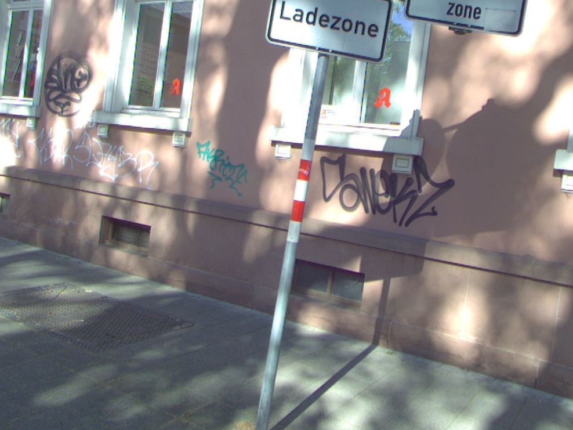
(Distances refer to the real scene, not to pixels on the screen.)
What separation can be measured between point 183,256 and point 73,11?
11.0 ft

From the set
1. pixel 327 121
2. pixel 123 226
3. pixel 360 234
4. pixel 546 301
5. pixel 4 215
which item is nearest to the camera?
pixel 546 301

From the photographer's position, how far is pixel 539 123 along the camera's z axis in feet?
13.5

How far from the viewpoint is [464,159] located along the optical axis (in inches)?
173

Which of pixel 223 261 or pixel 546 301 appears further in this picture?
pixel 223 261

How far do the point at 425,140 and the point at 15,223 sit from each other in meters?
5.35

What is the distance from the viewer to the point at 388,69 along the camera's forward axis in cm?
293

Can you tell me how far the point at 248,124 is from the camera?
552 centimetres

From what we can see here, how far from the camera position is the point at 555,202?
4041mm

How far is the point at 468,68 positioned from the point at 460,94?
0.66 ft

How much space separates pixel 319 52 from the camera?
2.72 meters

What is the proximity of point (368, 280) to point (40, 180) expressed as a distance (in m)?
4.46

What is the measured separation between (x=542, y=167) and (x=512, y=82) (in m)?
0.66

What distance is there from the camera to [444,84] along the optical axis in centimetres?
448

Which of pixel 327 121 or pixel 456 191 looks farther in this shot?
pixel 327 121

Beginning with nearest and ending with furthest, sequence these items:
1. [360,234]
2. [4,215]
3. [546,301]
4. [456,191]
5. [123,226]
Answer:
[546,301] < [456,191] < [360,234] < [123,226] < [4,215]

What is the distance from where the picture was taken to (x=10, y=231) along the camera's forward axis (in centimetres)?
738

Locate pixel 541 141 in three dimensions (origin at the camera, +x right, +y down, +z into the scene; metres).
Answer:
(1.88, -0.52, 4.10)

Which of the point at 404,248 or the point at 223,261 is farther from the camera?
the point at 223,261

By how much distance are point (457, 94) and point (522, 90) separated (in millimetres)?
494

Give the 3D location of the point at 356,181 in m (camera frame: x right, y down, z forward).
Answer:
(0.61, -0.28, 4.90)

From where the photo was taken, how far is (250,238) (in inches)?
212

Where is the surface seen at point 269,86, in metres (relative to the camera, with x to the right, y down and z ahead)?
(-0.15, -1.17, 5.39)
